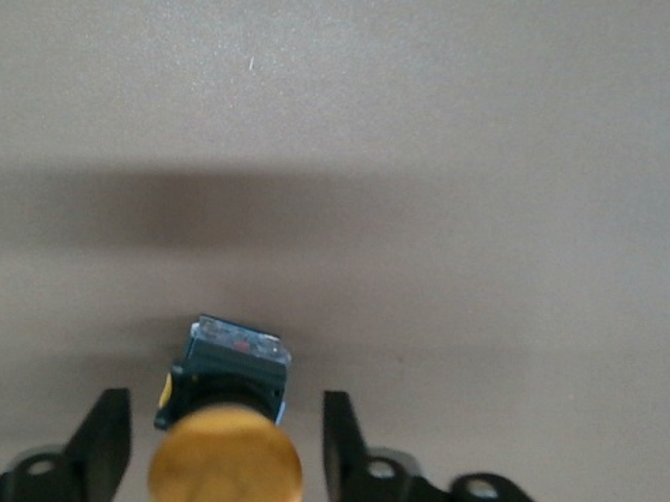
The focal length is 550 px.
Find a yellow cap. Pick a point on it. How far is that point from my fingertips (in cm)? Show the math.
Where the fingertips would meet: pixel (229, 420), depth ≈ 16.4 cm
Yellow cap: pixel (226, 474), depth ≈ 13.2 cm
Forward = object depth − fingertip depth = 13.2 − 16.4 = -3.2 cm
Right of the fingertips ≈ 0.1 cm
Down from the fingertips ≈ 0.2 cm
Total distance = √(forward² + right² + down²) = √((-3.2)² + 0.1² + 0.2²) = 3.2 cm
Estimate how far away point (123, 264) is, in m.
0.202
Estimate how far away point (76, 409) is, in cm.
21.0
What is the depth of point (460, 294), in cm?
21.1
